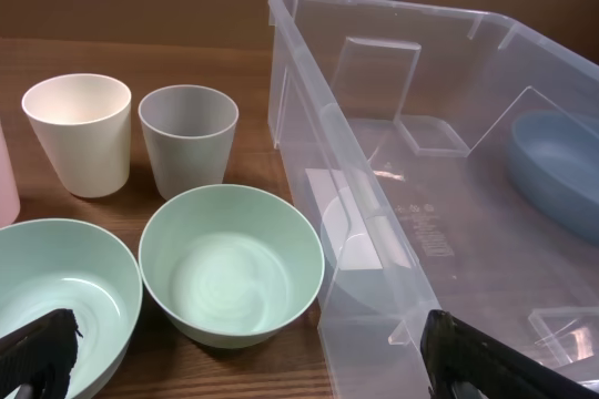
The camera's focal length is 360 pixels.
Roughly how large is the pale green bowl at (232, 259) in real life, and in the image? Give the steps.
Actual size ≈ 11.7 cm
Edge pixels: (180, 194), (282, 326)
Size in the image = sqrt((282 - 180)^2 + (326 - 194)^2) = 167 px
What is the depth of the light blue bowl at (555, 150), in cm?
34.7
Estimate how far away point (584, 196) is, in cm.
32.1
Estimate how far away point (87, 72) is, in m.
0.469
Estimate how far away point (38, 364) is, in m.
0.079
